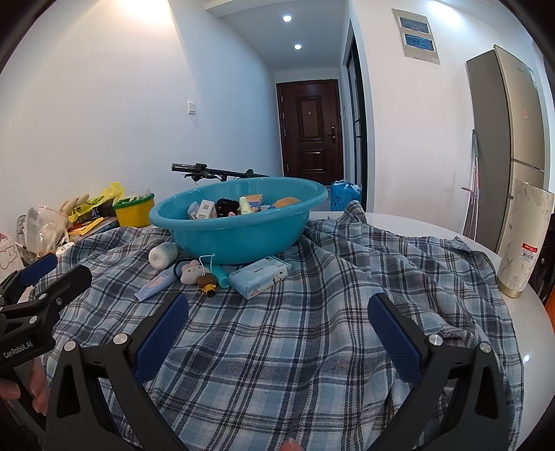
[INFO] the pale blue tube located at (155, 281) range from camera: 11 inches
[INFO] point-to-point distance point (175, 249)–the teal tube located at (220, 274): 5 inches
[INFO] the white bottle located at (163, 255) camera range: 12 inches
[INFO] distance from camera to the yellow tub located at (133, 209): 21 inches
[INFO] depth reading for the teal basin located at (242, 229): 11 inches
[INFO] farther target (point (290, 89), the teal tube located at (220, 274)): Point (290, 89)
